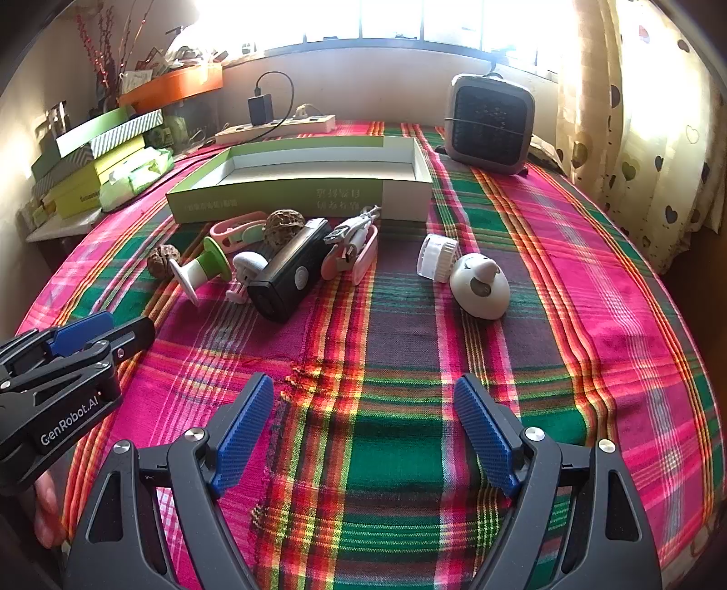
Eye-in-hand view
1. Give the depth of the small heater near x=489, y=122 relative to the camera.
around 10.7 in
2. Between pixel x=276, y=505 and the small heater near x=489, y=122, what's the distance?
around 16.1 in
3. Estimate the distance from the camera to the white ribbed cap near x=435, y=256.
around 6.0 in
